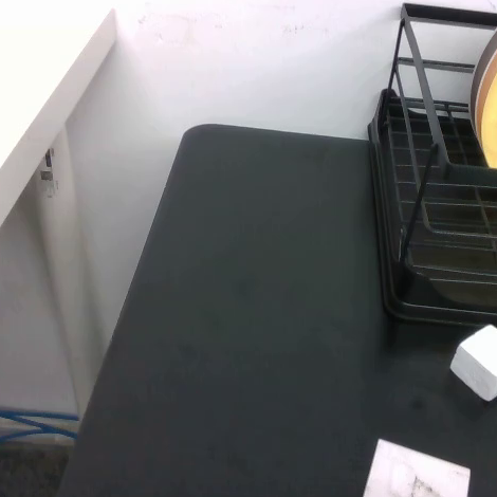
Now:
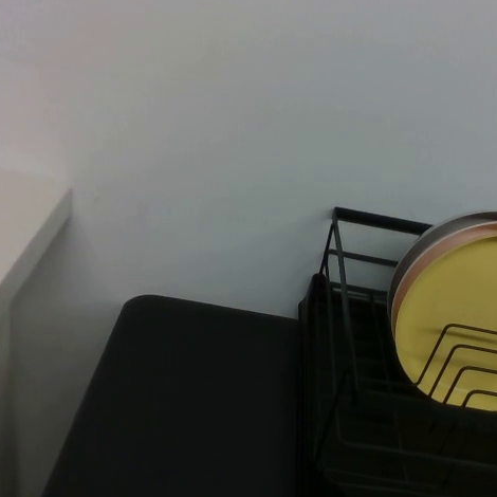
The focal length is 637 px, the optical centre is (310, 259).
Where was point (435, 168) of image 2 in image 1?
out of view
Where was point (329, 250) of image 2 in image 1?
[398, 56]
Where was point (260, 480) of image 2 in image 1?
[344, 285]
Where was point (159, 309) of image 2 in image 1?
[220, 136]
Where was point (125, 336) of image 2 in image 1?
[188, 162]
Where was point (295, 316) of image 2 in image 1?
[365, 137]
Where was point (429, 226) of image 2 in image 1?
out of view
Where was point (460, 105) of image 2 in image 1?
out of view
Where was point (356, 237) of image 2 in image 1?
[429, 40]
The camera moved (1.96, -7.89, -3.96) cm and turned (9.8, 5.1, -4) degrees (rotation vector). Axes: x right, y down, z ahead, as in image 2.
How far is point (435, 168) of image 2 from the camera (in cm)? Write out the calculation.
Match in image 1: out of view, so can't triangulate
Depth by eye ≈ 69.3 cm
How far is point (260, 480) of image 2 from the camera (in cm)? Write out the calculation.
Match in image 1: (344, 285)
Lens distortion: small
With the camera's turn undone = (344, 285) rotated by (-9.8, -5.1, 4) degrees = (281, 396)
Shift in y = 396 − 480 = -84 px
Pixels from centre = 396 − 259 = 137 px
Depth = (focal length × move down − pixels from centre × move ahead) / shift = (637 × (-7.89) − 137 × (-3.96)) / (-84) = (-5025.93 − (-542.52)) / (-84) = -4483.41 / (-84) = 53.4 cm
